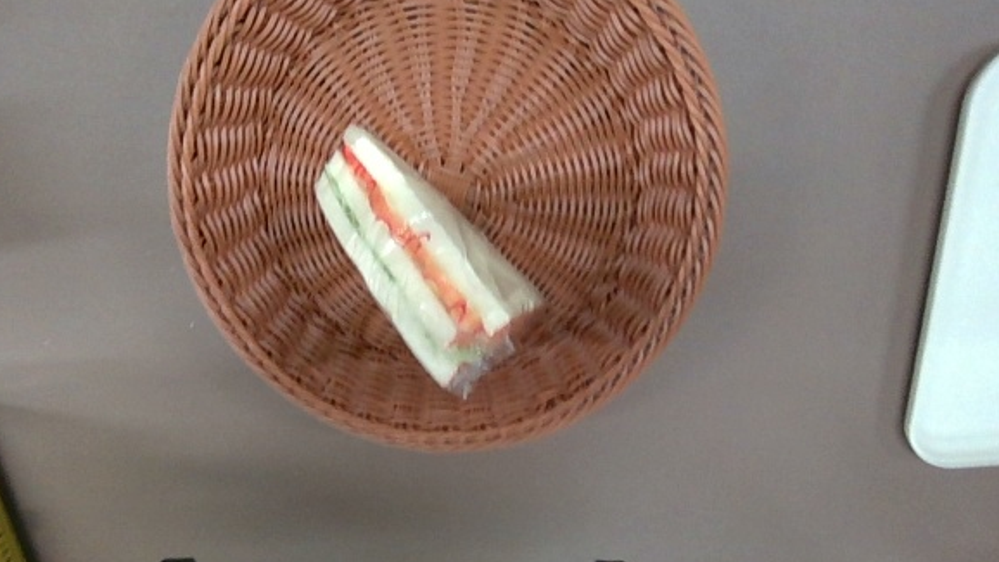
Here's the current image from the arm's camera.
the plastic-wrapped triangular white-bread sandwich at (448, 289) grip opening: 5.9 cm
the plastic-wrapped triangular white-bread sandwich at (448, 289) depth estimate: 31.1 cm
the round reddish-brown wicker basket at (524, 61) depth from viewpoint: 35.8 cm
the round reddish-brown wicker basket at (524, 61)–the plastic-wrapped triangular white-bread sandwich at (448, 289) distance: 14.1 cm
